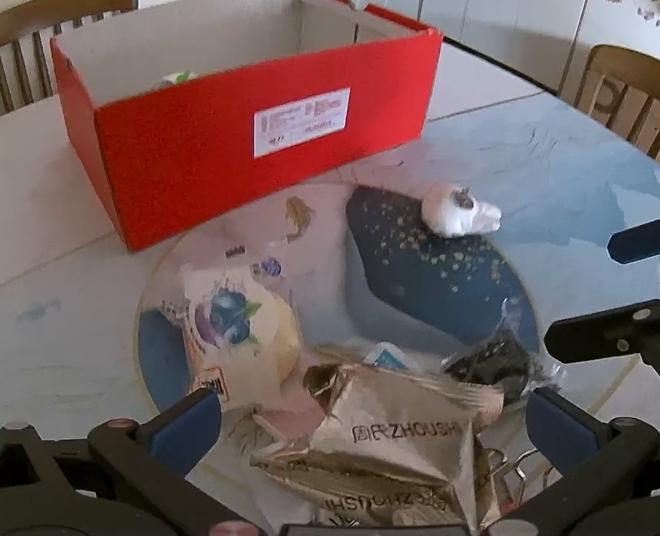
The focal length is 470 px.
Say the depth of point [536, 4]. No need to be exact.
approx. 186cm
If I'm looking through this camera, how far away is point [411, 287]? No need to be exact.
approx. 30cm
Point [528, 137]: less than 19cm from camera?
nope
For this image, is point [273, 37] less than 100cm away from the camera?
yep
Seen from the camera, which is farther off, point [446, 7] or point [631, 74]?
point [446, 7]
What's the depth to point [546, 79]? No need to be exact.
approx. 202cm
